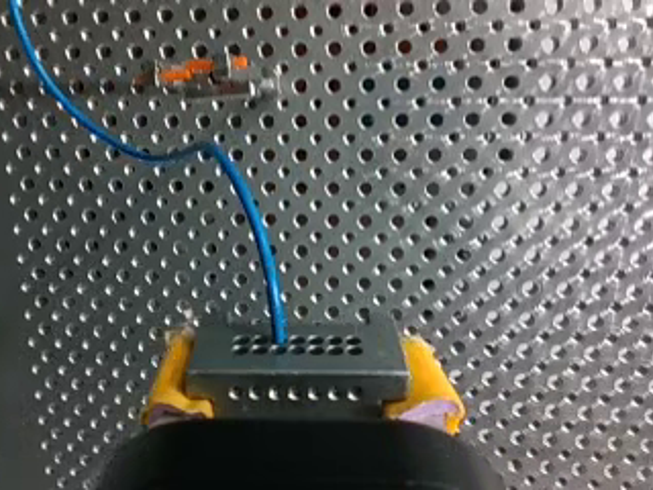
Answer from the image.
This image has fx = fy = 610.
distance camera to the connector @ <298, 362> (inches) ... 4.4
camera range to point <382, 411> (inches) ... 4.5
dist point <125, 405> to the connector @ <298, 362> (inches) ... 13.9
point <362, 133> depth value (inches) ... 14.6
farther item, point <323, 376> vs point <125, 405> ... point <125, 405>
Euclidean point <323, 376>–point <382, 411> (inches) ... 0.5
